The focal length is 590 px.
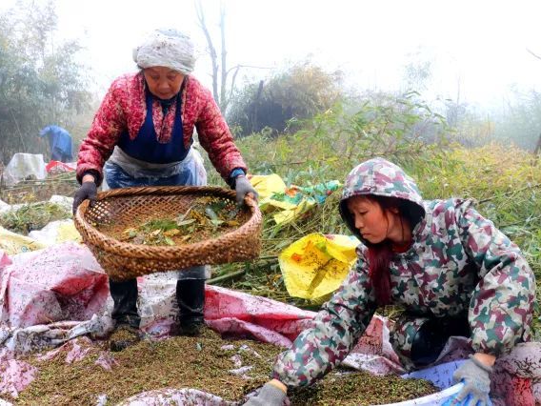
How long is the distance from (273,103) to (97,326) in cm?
694

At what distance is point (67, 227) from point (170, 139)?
5.85ft

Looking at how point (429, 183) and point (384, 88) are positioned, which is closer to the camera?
point (429, 183)

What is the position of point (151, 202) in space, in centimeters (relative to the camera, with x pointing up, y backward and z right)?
(0, -266, -53)

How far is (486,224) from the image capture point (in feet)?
6.10

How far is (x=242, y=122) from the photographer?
9120 mm

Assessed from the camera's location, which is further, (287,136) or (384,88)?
(384,88)

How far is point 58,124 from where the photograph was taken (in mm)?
9639

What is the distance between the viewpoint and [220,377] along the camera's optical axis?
2.20m

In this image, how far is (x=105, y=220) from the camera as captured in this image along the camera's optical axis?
256cm

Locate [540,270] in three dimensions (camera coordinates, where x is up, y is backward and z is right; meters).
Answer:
(-0.32, -2.82, 1.31)

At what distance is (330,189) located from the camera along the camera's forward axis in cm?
378

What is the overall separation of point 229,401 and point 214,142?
3.99 ft

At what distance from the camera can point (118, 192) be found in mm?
2578

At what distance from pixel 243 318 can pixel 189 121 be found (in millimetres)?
975

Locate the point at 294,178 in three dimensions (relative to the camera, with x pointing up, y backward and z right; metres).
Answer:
(0.18, -4.45, 0.18)

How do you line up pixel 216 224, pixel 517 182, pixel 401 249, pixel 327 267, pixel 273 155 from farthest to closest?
pixel 273 155 > pixel 517 182 > pixel 327 267 > pixel 216 224 > pixel 401 249

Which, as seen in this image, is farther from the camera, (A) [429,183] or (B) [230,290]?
(A) [429,183]

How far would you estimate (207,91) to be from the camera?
264 centimetres

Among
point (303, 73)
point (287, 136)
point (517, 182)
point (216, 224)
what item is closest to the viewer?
point (216, 224)

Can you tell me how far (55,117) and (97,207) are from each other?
7712mm

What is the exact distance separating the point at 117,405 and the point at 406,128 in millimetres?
3143

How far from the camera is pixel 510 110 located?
1112 centimetres
